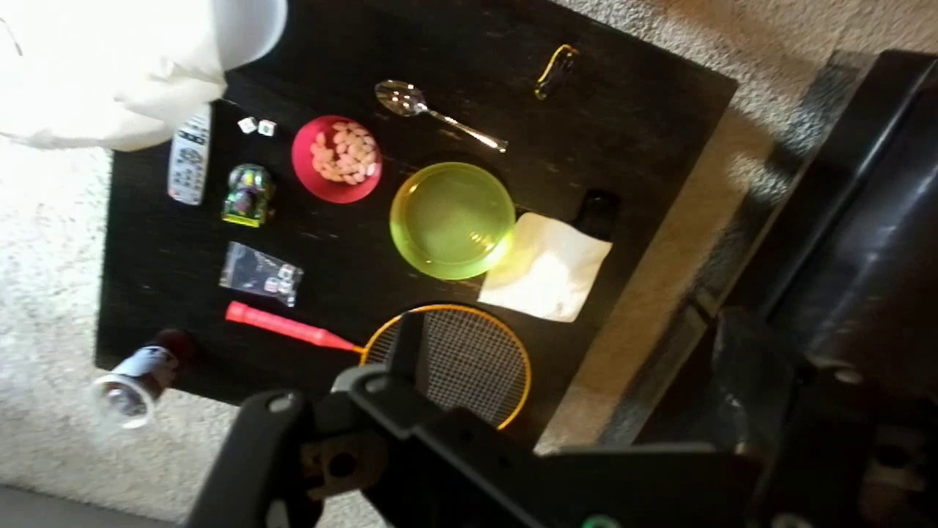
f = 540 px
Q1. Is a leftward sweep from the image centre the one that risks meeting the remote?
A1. yes

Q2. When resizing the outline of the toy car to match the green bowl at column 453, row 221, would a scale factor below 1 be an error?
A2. yes

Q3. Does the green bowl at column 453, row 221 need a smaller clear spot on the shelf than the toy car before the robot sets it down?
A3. no

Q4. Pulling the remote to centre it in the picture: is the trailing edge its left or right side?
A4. left

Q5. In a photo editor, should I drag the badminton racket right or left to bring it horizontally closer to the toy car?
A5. left

